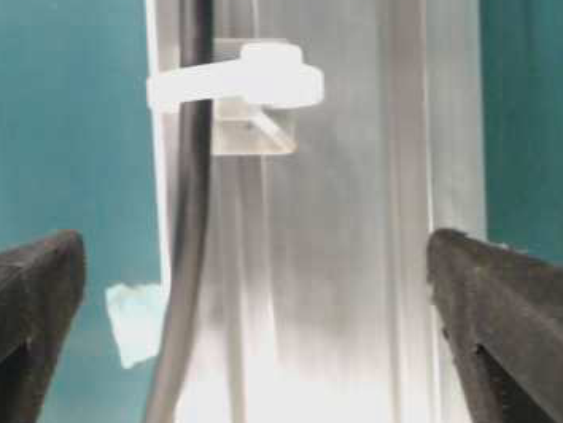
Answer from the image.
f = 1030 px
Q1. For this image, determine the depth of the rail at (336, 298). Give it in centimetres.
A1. around 19.0 cm

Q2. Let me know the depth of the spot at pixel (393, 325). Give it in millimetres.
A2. around 191 mm

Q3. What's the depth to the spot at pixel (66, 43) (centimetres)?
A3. around 20.5 cm

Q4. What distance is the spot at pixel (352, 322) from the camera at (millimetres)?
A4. around 190 mm

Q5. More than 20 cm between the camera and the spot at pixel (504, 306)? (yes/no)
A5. no

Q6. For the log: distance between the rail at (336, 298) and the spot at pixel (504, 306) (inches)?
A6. around 2.9 in

